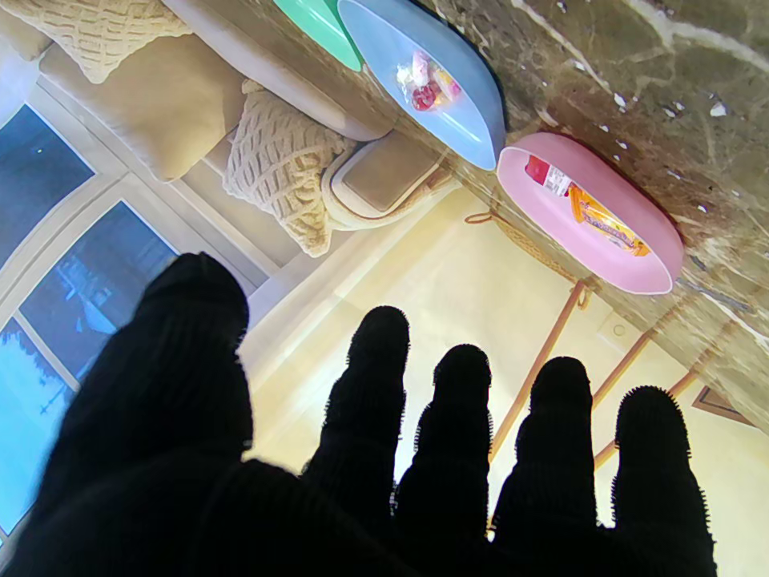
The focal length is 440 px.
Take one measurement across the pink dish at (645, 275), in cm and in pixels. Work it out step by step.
Actual span ≈ 12.3 cm
Opposite edges: (515, 143), (674, 283)
Apparent span = √((674 − 515)² + (283 − 143)²) = 212 px
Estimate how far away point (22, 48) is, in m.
0.64
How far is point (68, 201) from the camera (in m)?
0.61
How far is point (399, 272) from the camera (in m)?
0.60
